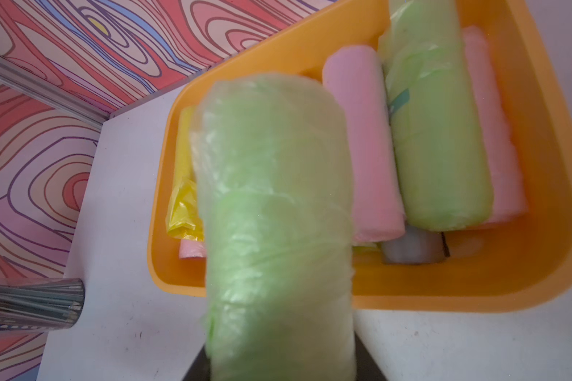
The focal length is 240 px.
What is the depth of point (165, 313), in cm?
34.6
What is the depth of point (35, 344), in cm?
52.0
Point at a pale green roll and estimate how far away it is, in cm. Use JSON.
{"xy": [269, 141], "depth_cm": 6.6}
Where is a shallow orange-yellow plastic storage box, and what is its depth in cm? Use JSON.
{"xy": [551, 236], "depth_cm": 13.5}
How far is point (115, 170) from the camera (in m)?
0.52
